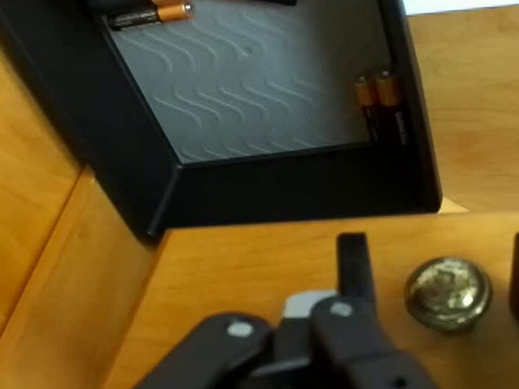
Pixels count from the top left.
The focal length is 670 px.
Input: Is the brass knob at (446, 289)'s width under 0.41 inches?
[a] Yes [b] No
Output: b
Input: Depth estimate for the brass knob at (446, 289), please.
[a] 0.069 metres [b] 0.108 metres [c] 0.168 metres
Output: c
